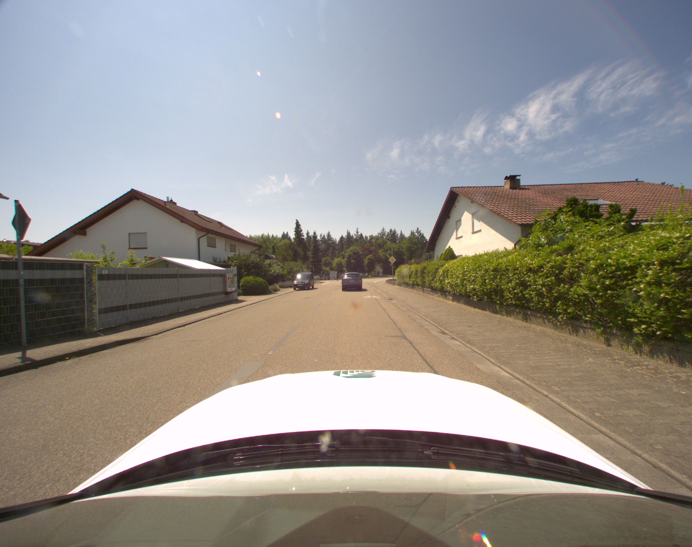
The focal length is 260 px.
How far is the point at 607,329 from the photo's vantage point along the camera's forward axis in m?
4.68

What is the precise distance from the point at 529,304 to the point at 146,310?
12.4 m

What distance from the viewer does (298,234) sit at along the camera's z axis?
5106cm

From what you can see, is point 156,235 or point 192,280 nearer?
point 192,280

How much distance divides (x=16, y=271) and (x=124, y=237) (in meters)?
18.0

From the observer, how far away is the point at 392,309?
1047cm

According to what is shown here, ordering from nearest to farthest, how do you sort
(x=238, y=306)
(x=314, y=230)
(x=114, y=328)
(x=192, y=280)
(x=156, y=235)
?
1. (x=114, y=328)
2. (x=192, y=280)
3. (x=238, y=306)
4. (x=156, y=235)
5. (x=314, y=230)

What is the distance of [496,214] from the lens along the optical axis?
543 inches

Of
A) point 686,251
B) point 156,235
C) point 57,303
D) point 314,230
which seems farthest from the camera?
point 314,230

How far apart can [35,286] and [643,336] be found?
41.2 ft

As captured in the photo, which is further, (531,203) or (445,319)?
(531,203)

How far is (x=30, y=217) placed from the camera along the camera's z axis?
19.0 feet

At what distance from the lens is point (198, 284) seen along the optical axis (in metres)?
12.6

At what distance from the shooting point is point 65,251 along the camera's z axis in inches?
811

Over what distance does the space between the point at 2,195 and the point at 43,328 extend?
12726 mm

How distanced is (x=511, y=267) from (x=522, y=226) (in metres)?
7.54

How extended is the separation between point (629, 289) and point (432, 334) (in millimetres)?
3553

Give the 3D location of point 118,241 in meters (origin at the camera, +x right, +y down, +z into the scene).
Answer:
(-18.44, -2.41, 20.59)

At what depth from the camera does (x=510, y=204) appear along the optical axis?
49.0 feet

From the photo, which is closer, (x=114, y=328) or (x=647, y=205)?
(x=114, y=328)

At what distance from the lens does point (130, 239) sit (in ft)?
67.8

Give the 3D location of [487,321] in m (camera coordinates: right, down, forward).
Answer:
(3.84, 1.38, 7.29)

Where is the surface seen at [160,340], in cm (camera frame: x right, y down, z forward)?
(-489, 173, 666)
